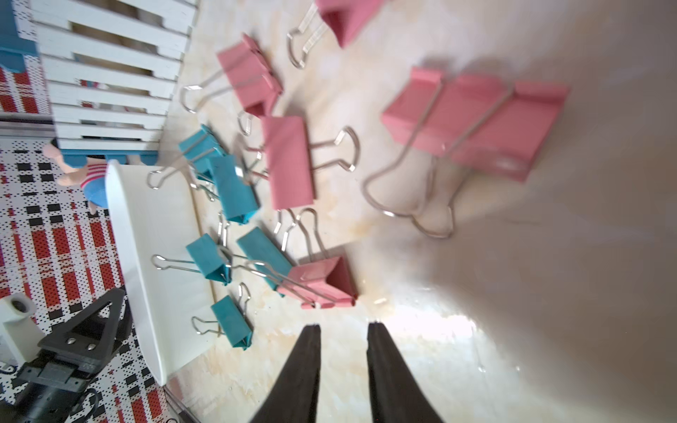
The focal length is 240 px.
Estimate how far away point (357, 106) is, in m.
0.121
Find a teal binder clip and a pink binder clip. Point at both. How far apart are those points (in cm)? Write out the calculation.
Teal binder clip: pixel (231, 320), depth: about 24.0 cm
Pink binder clip: pixel (480, 122), depth: about 7.2 cm
Gap across the image: about 20.2 cm
Depth gap = 24.0 - 7.2 = 16.8 cm
Straight-line distance = sqrt(gap across the image^2 + depth gap^2) = sqrt(20.2^2 + 16.8^2) = 26.3 cm
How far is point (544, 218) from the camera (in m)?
0.079
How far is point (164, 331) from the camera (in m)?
0.249
